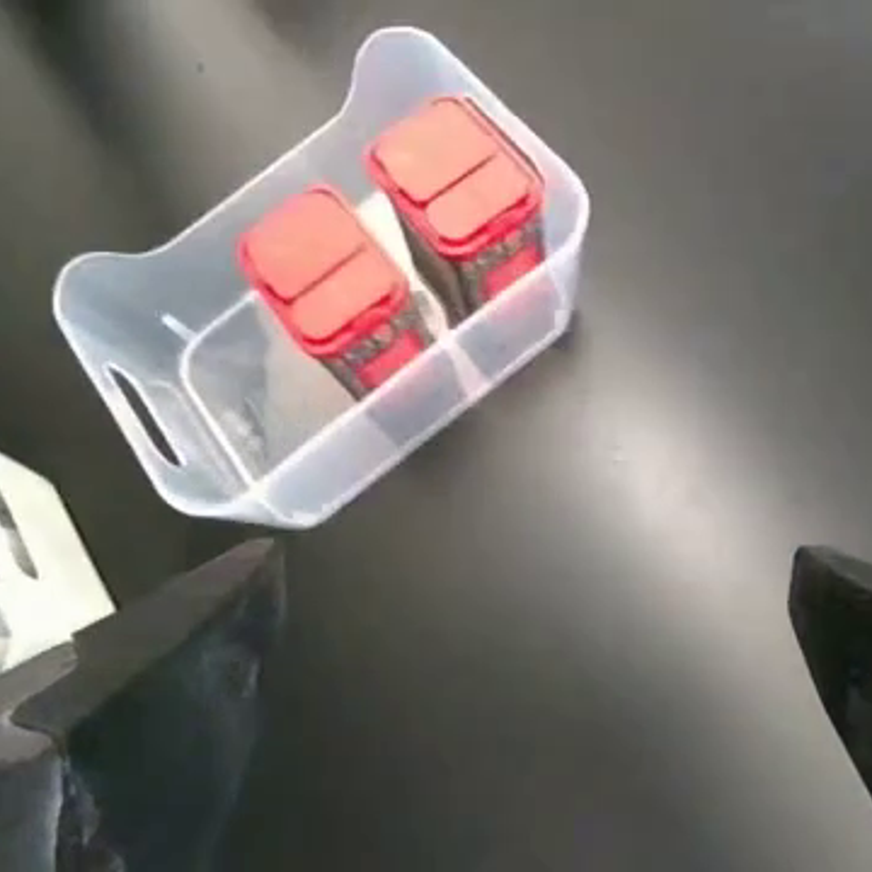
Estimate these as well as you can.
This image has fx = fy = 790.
**What is the projected distance from the fingertips to the red lid at <461, 182> along the approach direction in cm? Roughly is fine. Tell me briefly.**
21cm along the approach axis.

**How should I move, left or right, to get my gripper in line with the red lid at <461, 182>? Tell me briefly.**
Left!

